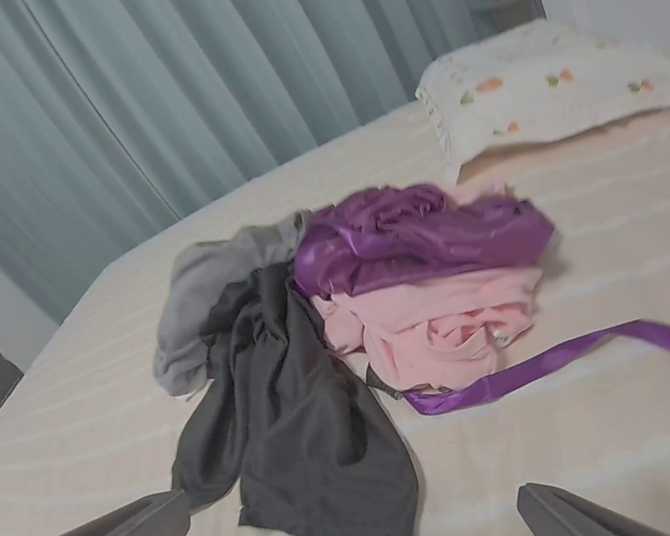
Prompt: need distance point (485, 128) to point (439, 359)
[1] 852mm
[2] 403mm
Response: 2

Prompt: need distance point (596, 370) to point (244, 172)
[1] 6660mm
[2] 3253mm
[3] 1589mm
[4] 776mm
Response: 3

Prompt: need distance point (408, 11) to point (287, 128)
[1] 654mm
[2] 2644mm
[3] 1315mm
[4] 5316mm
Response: 1

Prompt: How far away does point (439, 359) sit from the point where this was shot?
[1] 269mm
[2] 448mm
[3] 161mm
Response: 1

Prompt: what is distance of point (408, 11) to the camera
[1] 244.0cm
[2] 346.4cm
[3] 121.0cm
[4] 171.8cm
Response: 3

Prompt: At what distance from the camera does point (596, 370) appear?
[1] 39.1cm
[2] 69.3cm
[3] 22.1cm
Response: 3

